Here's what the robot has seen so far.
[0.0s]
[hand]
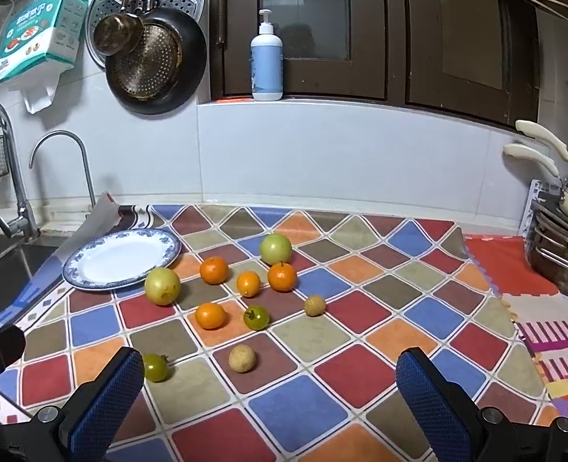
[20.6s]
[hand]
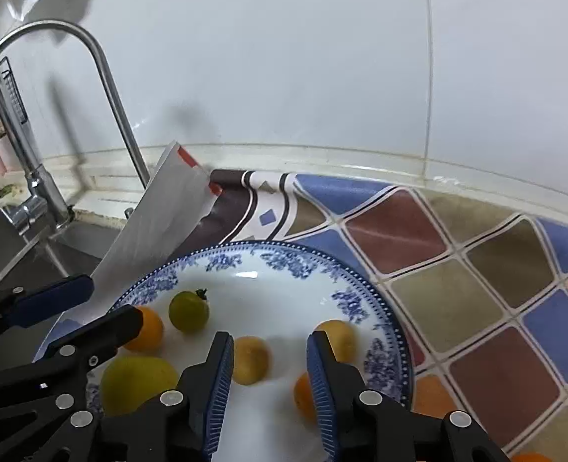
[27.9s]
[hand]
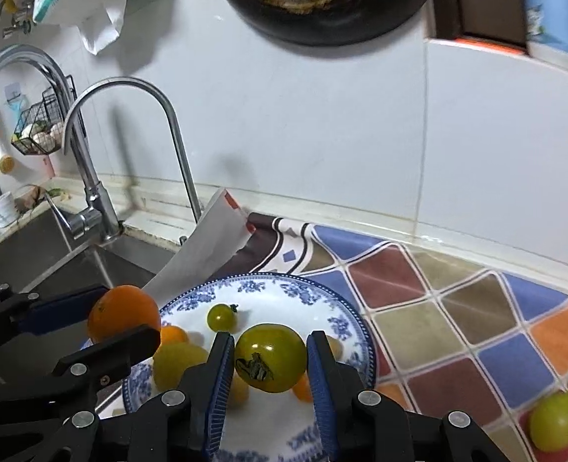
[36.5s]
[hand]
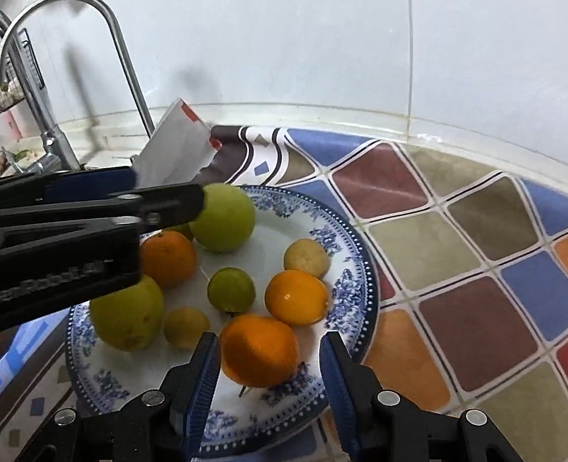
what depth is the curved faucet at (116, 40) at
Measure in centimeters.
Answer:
approximately 20.0 centimeters
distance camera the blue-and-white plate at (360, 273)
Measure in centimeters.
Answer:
approximately 18.5 centimeters
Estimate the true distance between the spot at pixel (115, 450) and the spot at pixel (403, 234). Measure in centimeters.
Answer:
approximately 22.3 centimeters
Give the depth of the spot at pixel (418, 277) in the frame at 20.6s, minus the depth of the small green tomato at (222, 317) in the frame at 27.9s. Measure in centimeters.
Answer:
-5.1 centimeters
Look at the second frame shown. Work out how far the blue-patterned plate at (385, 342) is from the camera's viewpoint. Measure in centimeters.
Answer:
approximately 16.6 centimeters
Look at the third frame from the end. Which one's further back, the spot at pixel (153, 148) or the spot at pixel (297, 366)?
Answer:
the spot at pixel (153, 148)
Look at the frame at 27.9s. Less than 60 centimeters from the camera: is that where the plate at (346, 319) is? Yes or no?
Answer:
yes
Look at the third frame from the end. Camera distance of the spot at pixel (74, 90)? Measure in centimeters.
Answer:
approximately 33.9 centimeters
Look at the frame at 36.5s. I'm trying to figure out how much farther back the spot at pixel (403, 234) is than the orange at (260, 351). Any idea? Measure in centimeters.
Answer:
approximately 9.5 centimeters
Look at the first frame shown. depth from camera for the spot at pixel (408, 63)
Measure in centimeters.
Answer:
approximately 53.7 centimeters
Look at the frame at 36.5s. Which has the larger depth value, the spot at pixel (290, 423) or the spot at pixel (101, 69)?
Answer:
the spot at pixel (101, 69)
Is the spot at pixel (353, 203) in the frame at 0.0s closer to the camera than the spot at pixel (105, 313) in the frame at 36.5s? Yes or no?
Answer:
no
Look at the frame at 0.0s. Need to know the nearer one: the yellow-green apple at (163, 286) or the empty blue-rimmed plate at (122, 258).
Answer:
the yellow-green apple
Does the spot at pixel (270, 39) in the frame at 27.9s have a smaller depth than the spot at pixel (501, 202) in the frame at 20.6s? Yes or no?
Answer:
no
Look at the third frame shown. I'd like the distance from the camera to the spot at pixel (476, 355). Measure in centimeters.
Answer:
approximately 22.2 centimeters
